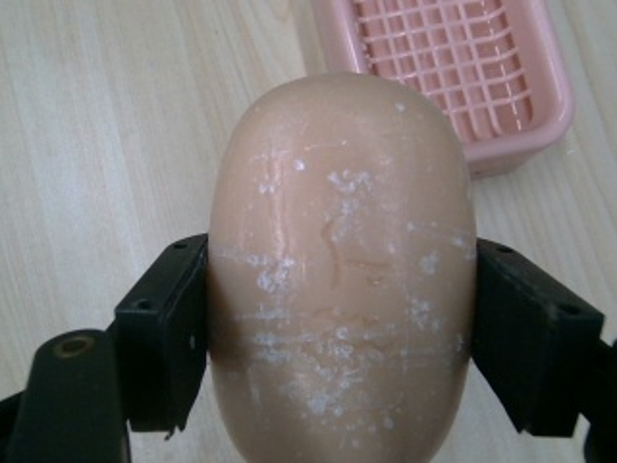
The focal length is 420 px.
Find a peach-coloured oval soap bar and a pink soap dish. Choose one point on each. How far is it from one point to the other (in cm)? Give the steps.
Peach-coloured oval soap bar: at (342, 276), depth ≈ 7.1 cm
Pink soap dish: at (469, 51), depth ≈ 17.9 cm
Gap in the image plane ≈ 10.9 cm
Depth gap = 17.9 − 7.1 = 10.8 cm
Straight-line distance = √(gap in the image plane² + depth gap²) = √(10.9² + 10.8²) = 15.3 cm
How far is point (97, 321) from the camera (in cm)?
17.9
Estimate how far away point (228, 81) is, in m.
0.195
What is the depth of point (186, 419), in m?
0.075
